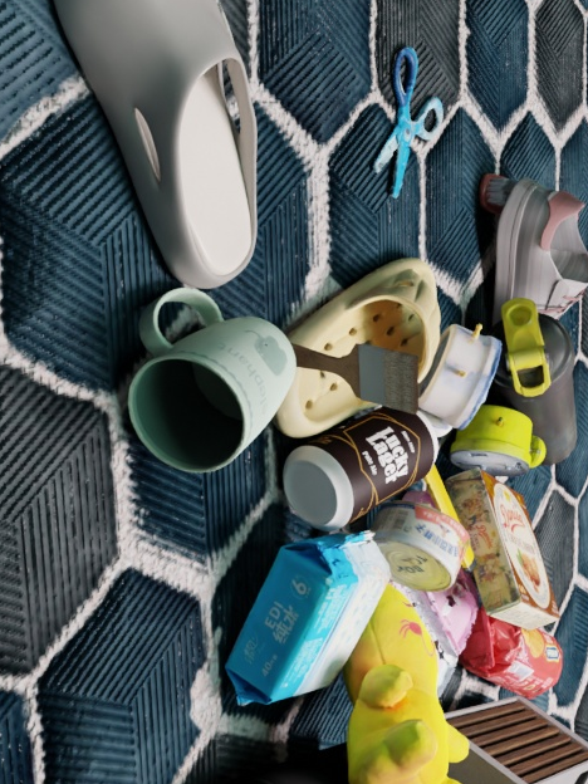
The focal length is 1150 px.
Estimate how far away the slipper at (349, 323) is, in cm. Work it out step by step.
Edge pixels: (275, 417), (441, 317)
Actual span across the view ~ 16.2 cm
Span in pixels = sqrt((441 - 275)**2 + (417 - 317)**2) = 194 px
Depth = focal length * actual span / span in pixels = 1150 * 16.2 / 194 = 96.0 cm
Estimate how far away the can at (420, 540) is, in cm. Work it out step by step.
Edge pixels: (374, 540), (469, 540)
Actual span across the view ~ 8.3 cm
Span in pixels = 469 - 374 = 95 px
Depth = focal length * actual span / span in pixels = 1150 * 8.3 / 95 = 100.5 cm
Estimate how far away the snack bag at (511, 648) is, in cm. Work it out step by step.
Edge pixels: (469, 636), (560, 675)
Actual span across the view ~ 10.9 cm
Span in pixels = sqrt((560 - 469)**2 + (675 - 636)**2) = 99 px
Depth = focal length * actual span / span in pixels = 1150 * 10.9 / 99 = 126.6 cm
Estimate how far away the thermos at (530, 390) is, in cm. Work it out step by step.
Edge pixels: (535, 305), (545, 462)
Actual span across the view ~ 16.6 cm
Span in pixels = sqrt((545 - 535)**2 + (462 - 305)**2) = 157 px
Depth = focal length * actual span / span in pixels = 1150 * 16.6 / 157 = 121.6 cm
